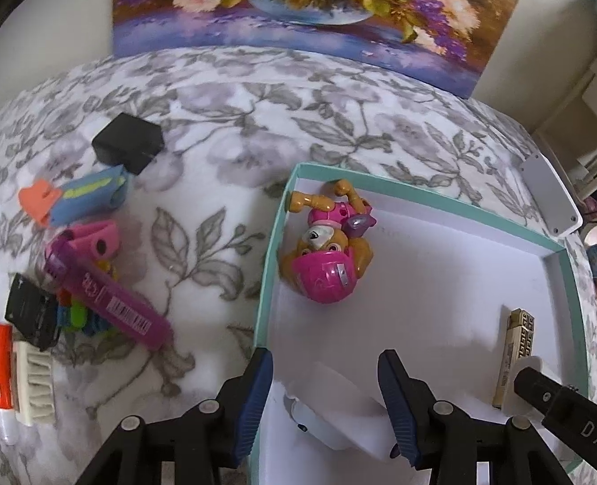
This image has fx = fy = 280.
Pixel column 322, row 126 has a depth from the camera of 9.4 in.
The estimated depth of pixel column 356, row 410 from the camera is 3.4 in.
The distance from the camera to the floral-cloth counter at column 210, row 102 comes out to 9.3 in.
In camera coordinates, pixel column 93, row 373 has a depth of 4.6 in.
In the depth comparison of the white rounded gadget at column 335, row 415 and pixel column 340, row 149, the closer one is the white rounded gadget at column 335, row 415.
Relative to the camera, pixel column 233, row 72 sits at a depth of 10.8 in.
